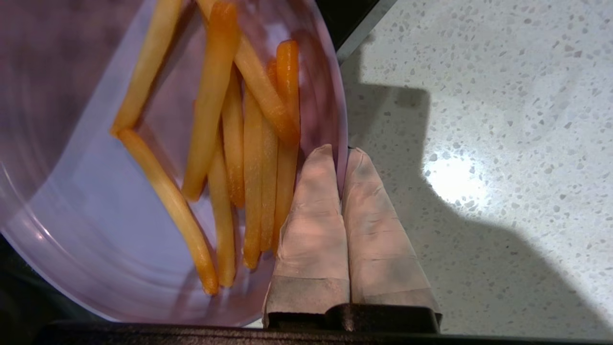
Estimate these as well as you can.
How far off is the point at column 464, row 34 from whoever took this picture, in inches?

6.3 inches

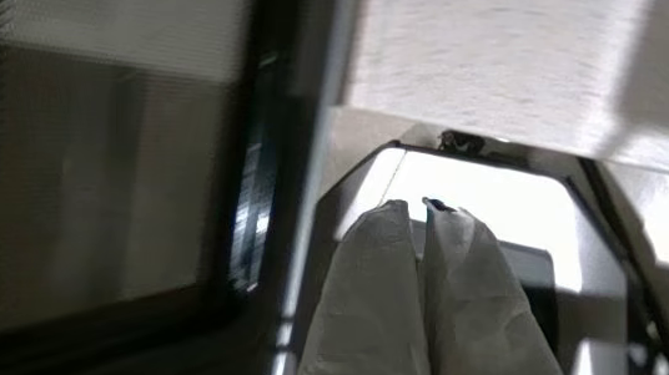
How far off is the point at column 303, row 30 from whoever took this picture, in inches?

17.3 inches

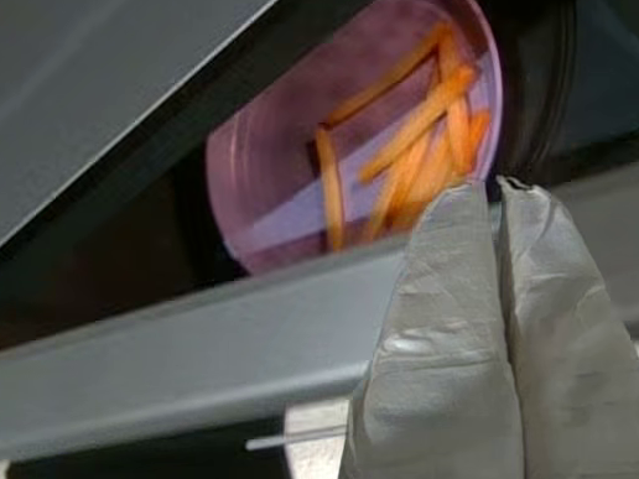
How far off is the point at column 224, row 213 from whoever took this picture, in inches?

19.4 inches

